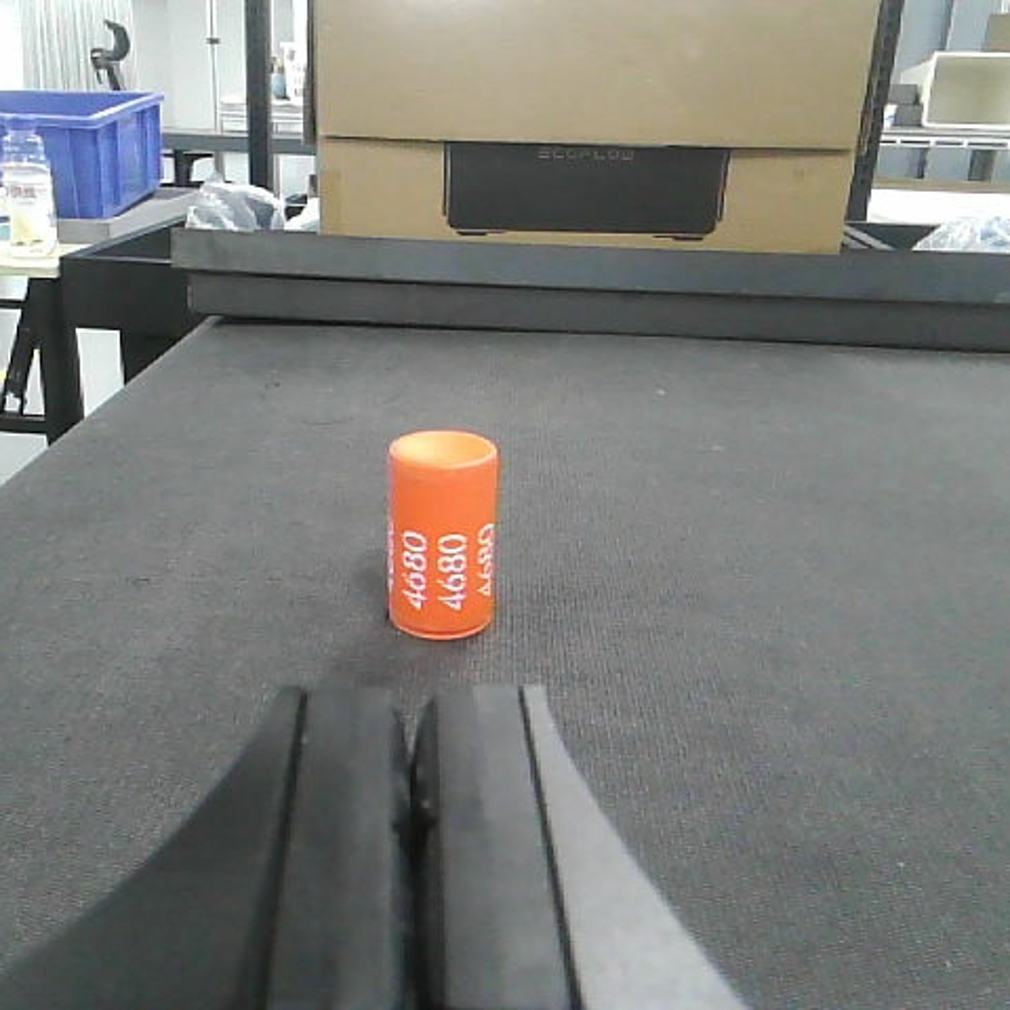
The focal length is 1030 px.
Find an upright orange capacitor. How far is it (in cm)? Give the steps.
Position in the image: (442, 533)
Opposite edges: (443, 430), (443, 640)
Apparent size = 640 − 430 = 210 px
True size ≈ 8.9 cm
Distance = focal length × true size / apparent size = 1030 × 8.9 / 210 = 43.7 cm
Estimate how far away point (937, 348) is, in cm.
89.4
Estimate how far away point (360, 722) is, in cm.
10.0
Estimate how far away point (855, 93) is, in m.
0.881
